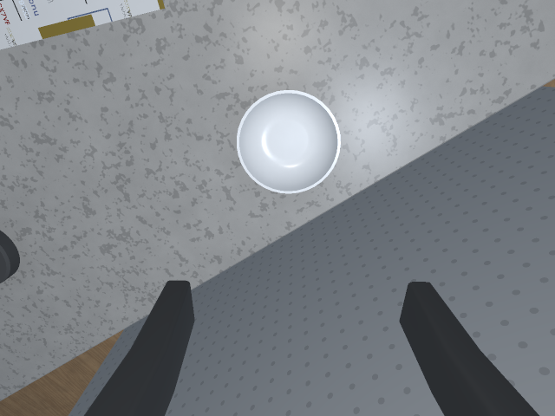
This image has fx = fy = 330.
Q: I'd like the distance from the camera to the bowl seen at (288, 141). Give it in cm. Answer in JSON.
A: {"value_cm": 38.0}
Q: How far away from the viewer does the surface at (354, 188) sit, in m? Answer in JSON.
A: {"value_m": 0.402}
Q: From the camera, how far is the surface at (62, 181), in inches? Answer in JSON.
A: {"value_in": 16.4}
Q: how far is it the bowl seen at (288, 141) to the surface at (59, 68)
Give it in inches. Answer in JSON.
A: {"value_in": 10.3}
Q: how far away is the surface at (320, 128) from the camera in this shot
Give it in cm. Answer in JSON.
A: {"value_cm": 36.8}
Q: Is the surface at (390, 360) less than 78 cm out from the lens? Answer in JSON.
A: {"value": true}
